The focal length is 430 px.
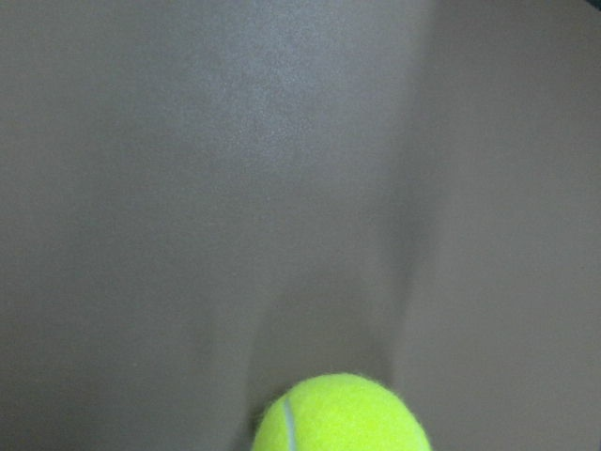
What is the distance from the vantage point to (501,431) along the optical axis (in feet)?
0.730

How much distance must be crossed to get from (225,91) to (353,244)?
0.094 m

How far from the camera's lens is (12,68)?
0.177m

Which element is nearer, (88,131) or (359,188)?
(88,131)

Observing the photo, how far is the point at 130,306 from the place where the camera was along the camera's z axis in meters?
0.184

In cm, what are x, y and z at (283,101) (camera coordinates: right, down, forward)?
(-0.8, -5.8, 20.7)

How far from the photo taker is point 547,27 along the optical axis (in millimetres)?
252

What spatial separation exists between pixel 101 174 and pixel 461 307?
7.24 inches

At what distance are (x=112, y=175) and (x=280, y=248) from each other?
80 mm

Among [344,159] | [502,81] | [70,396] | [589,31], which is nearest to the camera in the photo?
[70,396]

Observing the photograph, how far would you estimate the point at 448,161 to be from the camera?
229 millimetres

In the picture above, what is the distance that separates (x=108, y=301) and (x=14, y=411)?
0.054 meters

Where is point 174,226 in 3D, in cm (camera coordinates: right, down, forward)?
(-5.6, 0.1, 19.0)

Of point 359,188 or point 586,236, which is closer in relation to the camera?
point 359,188

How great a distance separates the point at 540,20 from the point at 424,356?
0.204 m

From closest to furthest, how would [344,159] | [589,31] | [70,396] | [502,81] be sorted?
[70,396] → [344,159] → [502,81] → [589,31]

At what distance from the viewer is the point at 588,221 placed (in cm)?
25.1

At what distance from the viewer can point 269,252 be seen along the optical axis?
0.658 feet

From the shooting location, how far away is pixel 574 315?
24.3 cm

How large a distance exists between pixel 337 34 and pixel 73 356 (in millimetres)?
190

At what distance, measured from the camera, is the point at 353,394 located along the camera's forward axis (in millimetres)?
167

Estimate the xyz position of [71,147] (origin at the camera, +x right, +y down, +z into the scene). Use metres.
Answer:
(-0.096, -0.032, 0.181)

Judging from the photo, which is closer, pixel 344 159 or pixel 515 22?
pixel 344 159
